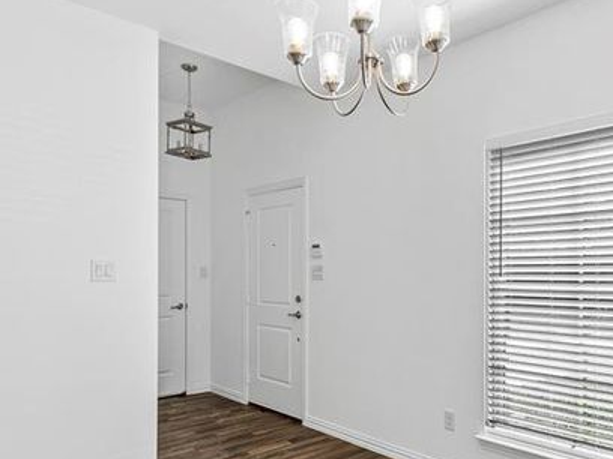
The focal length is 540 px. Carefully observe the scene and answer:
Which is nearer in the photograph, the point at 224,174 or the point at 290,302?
the point at 290,302

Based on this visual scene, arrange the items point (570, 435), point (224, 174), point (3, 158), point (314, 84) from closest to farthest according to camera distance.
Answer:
1. point (570, 435)
2. point (3, 158)
3. point (314, 84)
4. point (224, 174)

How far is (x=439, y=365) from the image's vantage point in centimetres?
339

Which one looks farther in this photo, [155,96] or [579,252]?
[155,96]

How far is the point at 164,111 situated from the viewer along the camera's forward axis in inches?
237

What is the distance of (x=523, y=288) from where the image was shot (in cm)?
292

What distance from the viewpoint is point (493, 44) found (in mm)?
3177

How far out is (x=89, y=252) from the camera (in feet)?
11.2

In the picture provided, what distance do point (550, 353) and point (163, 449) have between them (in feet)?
9.62

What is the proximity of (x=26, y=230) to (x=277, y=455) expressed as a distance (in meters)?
2.13

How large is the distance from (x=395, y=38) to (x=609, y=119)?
1.25m

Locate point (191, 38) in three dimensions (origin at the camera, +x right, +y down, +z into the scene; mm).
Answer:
(-675, -1213, 3769)

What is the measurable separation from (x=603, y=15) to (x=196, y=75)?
3506mm

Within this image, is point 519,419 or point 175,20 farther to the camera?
point 175,20

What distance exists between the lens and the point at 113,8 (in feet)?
11.4

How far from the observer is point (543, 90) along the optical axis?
2.87 meters

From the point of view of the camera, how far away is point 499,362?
3.03 meters

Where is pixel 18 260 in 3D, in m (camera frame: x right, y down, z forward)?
(-1.46, 0.18, 3.22)

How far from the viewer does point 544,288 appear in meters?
2.81

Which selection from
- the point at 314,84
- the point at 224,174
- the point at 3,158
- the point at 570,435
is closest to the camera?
the point at 570,435

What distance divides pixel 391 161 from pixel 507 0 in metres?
1.32

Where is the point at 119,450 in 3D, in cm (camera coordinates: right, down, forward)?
(-107, 134, 342)

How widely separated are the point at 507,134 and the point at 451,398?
1690 millimetres
